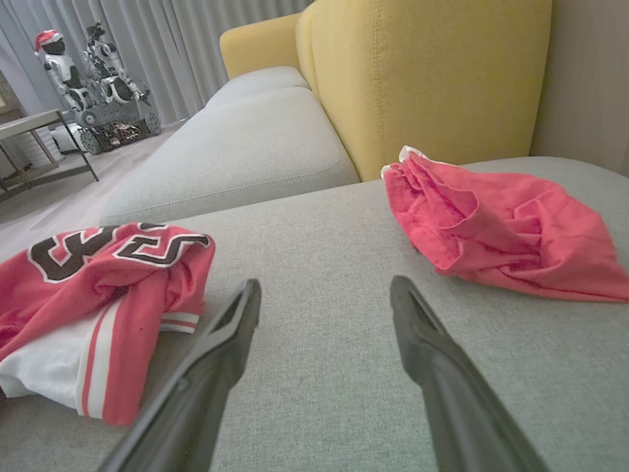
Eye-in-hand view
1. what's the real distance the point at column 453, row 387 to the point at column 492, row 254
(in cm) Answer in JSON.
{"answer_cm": 19}
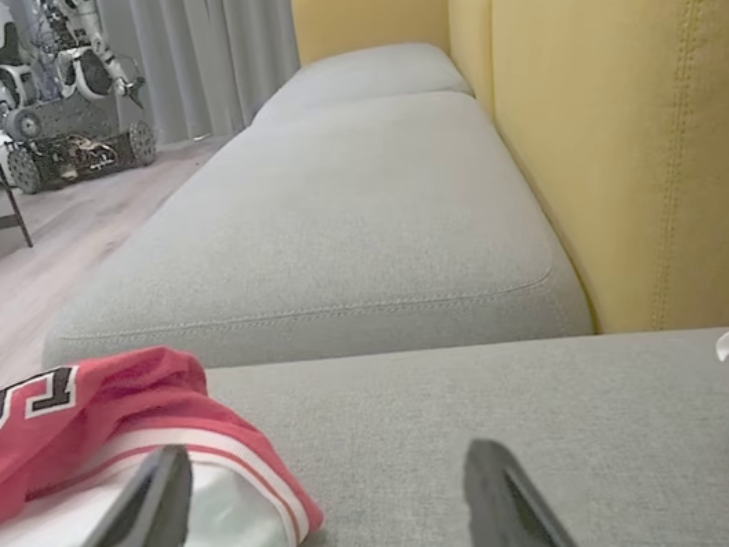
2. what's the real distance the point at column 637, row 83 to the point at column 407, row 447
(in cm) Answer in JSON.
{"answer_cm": 37}
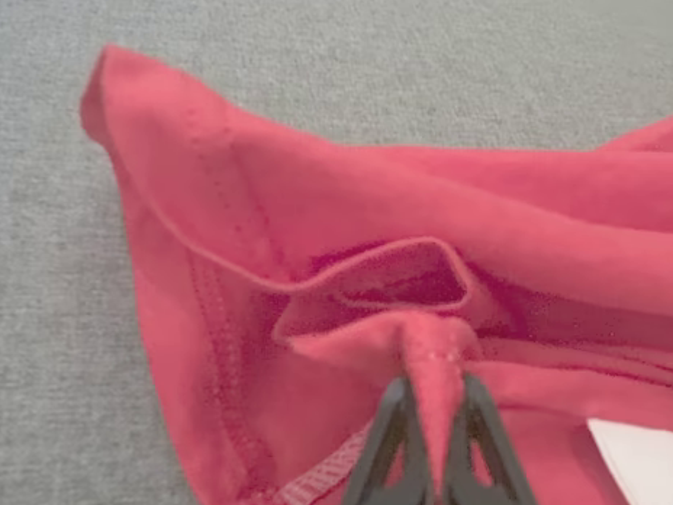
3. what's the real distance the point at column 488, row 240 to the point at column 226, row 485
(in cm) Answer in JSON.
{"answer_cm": 6}
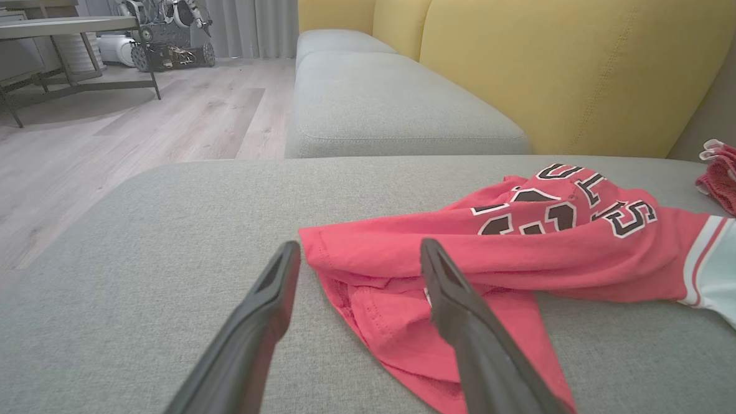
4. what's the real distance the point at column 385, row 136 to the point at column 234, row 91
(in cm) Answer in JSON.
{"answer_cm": 191}
